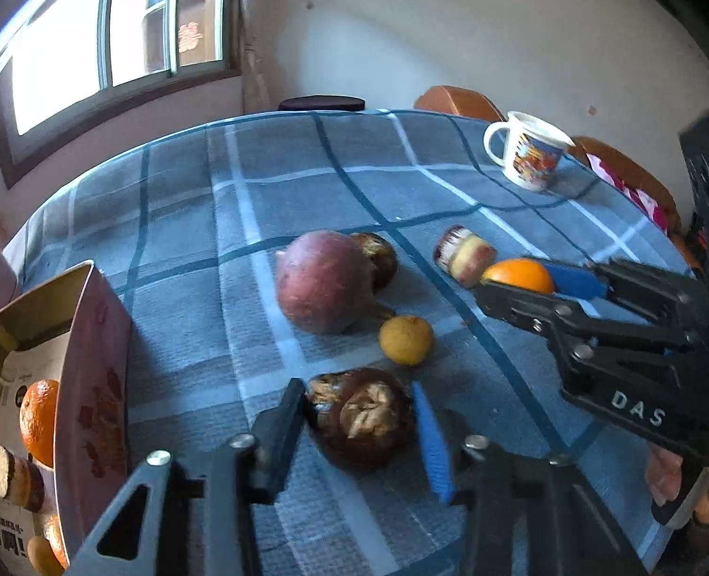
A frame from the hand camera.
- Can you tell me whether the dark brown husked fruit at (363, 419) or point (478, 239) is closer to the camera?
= dark brown husked fruit at (363, 419)
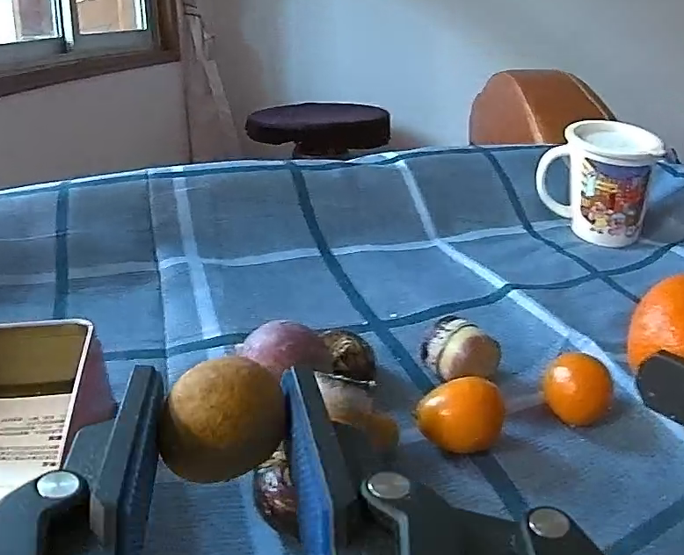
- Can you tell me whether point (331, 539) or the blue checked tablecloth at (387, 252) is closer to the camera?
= point (331, 539)
